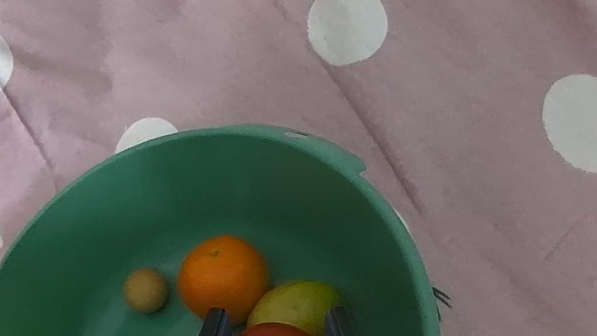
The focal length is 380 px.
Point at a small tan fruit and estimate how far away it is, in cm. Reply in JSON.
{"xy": [145, 288], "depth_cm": 19.9}
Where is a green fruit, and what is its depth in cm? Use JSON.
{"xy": [299, 305], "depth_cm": 16.0}
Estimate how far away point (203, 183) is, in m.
0.19
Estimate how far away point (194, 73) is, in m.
0.30
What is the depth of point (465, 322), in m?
0.19
